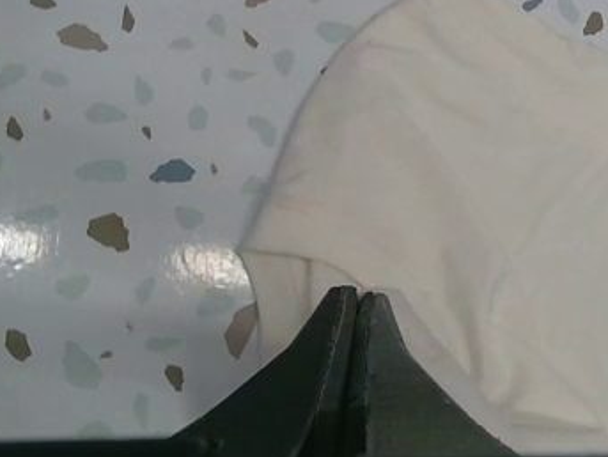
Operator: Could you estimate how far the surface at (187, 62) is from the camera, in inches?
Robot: 13.2 in.
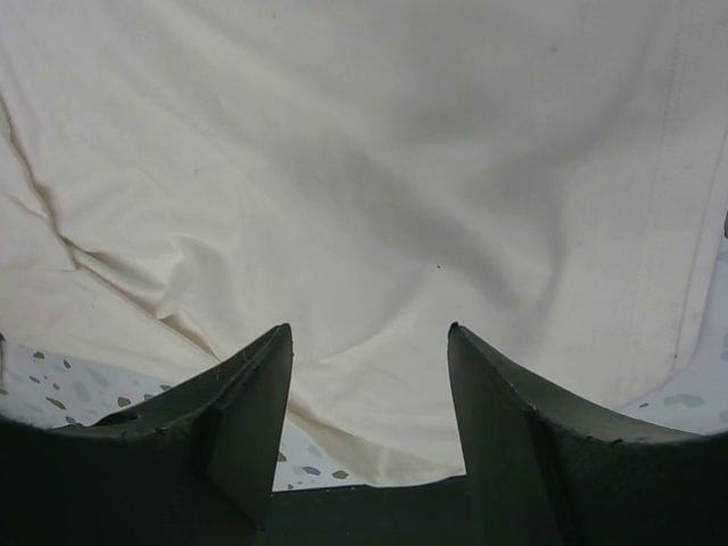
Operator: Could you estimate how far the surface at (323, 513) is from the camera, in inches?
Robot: 16.0 in.
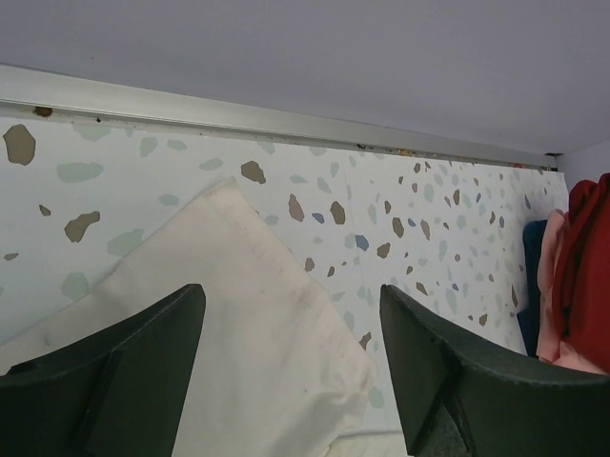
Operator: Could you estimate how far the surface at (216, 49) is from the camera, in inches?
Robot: 8.5 in.
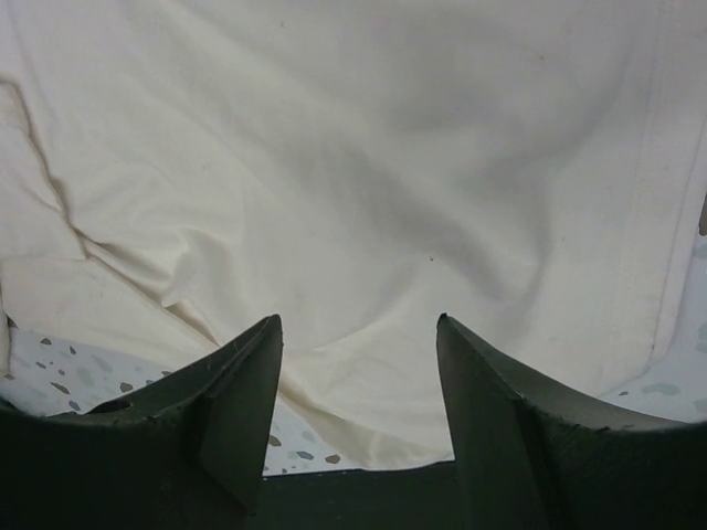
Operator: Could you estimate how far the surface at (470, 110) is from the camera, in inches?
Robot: 7.4 in.
